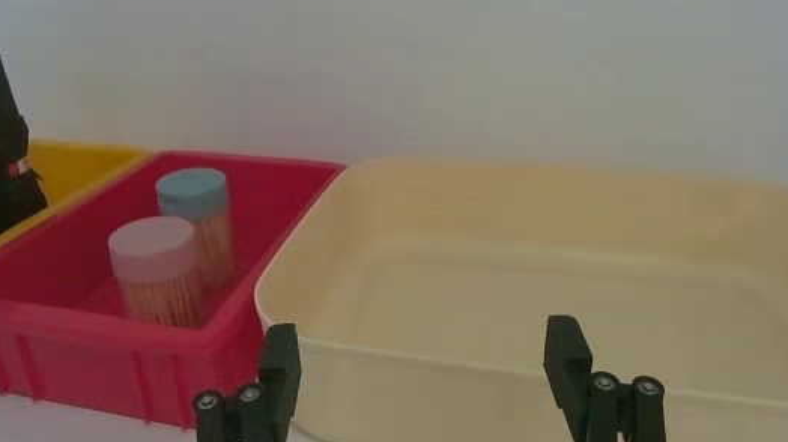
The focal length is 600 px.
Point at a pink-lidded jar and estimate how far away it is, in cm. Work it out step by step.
Pixel: (155, 248)
Edges: (118, 280), (198, 268)
Size in pixels = √((198 − 118)² + (280 − 268)²) = 81 px
True size ≈ 4.6 cm
Distance = focal length × true size / size in pixels = 600 × 4.6 / 81 = 34.1 cm
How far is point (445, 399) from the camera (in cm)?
26.9
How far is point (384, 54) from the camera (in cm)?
52.4
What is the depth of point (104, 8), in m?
0.556
